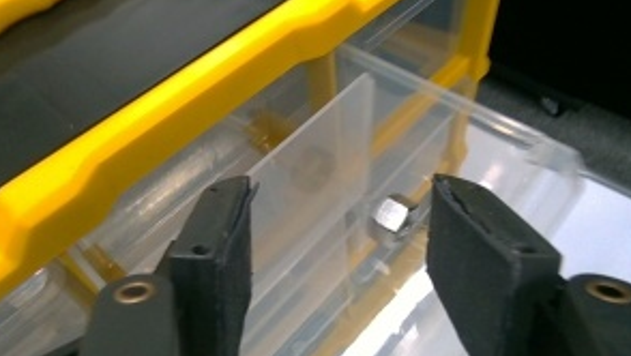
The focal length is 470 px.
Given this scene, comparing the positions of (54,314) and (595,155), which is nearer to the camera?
(54,314)

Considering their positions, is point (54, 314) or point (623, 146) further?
point (623, 146)

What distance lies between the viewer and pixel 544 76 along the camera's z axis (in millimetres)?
1229

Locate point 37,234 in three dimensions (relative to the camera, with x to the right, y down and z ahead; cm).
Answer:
(-6.9, 1.4, 11.2)

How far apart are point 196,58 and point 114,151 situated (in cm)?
4.0

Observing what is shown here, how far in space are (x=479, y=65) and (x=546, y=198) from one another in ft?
0.613

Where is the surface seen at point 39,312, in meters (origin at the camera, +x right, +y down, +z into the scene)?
(-0.085, 0.041, 0.138)

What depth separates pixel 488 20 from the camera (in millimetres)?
270

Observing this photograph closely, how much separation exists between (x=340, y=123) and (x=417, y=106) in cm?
2.8

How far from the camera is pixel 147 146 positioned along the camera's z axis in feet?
0.430

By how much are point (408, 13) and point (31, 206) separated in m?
0.161

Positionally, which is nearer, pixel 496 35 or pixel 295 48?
pixel 295 48

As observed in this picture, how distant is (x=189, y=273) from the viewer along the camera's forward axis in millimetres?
76

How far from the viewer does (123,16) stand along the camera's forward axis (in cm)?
16.7

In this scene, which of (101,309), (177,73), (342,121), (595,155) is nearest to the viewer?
(101,309)

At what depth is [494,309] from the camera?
78 millimetres

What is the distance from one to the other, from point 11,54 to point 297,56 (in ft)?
0.396

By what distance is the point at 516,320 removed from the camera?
75 mm

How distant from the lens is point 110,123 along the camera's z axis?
128mm

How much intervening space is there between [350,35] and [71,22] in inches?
4.79

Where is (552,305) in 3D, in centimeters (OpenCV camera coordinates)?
(3.7, 2.0, 7.3)

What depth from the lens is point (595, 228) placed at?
17.63 inches

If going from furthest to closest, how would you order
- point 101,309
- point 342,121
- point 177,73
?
point 342,121, point 177,73, point 101,309
